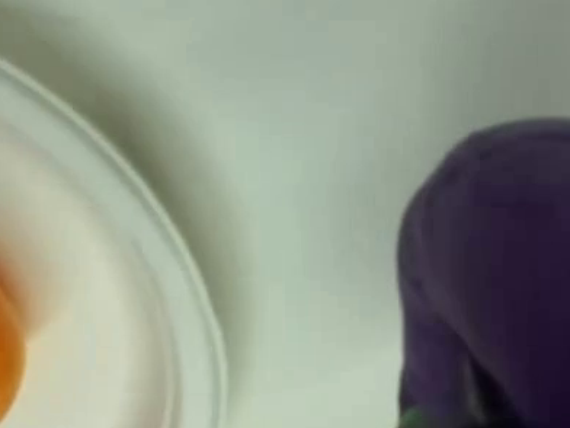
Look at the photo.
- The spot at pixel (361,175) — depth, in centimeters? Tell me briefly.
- Looking through the camera, the spot at pixel (361,175) is about 23.9 cm away.
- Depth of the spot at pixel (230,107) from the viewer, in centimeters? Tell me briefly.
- The estimated depth of the spot at pixel (230,107) from the camera is 23.5 cm.
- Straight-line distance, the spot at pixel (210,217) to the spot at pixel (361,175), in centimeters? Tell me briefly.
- Straight-line distance, the spot at pixel (210,217) to the spot at pixel (361,175): 3.7 cm.
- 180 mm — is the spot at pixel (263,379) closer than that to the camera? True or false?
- false
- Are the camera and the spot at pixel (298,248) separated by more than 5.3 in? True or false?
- true
